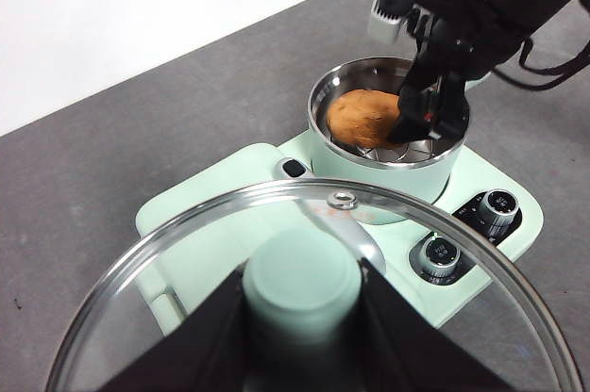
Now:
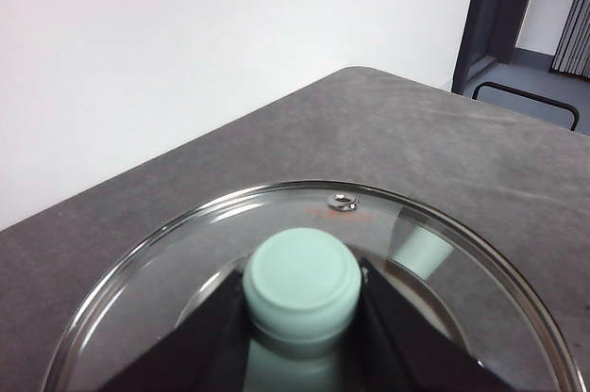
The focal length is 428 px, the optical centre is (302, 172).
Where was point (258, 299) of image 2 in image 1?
moved
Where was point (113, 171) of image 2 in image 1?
[252, 20]
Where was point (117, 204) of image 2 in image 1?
[256, 44]
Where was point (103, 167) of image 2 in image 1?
[245, 15]
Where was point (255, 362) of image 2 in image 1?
moved
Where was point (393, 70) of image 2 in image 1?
out of view
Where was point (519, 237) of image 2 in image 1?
[561, 90]
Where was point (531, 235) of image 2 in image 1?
[573, 89]
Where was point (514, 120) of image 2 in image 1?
out of view
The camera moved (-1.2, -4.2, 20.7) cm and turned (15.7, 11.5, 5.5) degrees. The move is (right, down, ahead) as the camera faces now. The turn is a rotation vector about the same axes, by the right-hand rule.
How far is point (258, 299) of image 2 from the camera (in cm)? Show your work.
In image 1: it moved, so can't triangulate
Depth ≈ 10.4 cm
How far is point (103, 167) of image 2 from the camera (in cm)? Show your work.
In image 1: (245, 15)
Lens distortion: small
With the camera's turn undone = (245, 15) rotated by (-15.7, -11.5, -5.5) degrees = (150, 145)
Shift in x = 150 - 103 = 47 px
Pixels from centre = 150 - 302 = -152 px
Depth = (focal length · move right - pixels from centre · move ahead) / shift = (428 · (-1.2) - (-152) · 20.7) / 47 = (-513.6 - (-3146.4)) / 47 = 2632.8 / 47 = 56.0 cm
